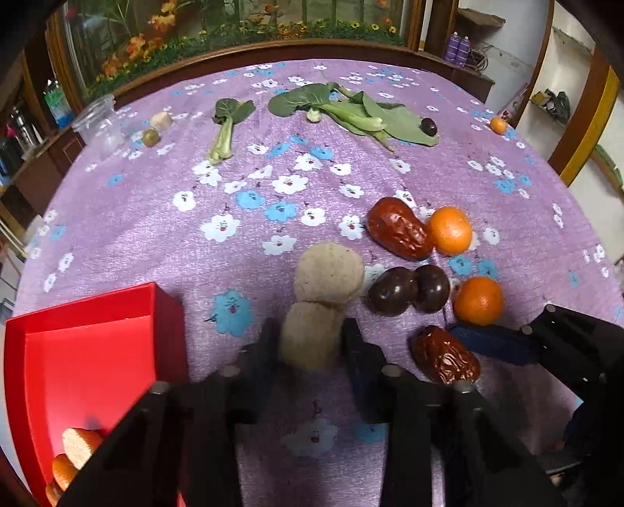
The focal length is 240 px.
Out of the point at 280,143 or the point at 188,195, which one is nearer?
the point at 188,195

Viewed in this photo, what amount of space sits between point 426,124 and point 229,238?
0.260 m

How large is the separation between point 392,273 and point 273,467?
0.120 m

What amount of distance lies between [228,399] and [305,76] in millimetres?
467

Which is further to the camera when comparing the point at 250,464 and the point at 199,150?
the point at 199,150

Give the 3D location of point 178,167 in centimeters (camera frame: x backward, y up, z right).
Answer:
(-19.9, 9.4, -13.2)

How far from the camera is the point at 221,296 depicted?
0.445 feet

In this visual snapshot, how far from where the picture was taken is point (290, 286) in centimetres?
14.0

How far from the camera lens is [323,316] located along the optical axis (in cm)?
10.8

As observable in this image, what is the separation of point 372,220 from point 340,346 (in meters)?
0.079

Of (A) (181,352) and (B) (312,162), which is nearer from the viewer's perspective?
(A) (181,352)

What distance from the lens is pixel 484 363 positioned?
11.3 centimetres

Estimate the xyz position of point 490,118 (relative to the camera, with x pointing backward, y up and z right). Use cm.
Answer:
(-31.1, 28.9, 35.9)

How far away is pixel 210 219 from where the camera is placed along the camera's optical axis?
0.537 ft

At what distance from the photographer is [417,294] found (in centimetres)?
12.2

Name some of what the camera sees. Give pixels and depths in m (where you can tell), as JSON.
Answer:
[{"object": "purple flowered tablecloth", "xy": [156, 218], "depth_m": 0.165}, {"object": "red tray", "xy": [90, 351]}]

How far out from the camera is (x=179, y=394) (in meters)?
0.062

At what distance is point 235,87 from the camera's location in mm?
313
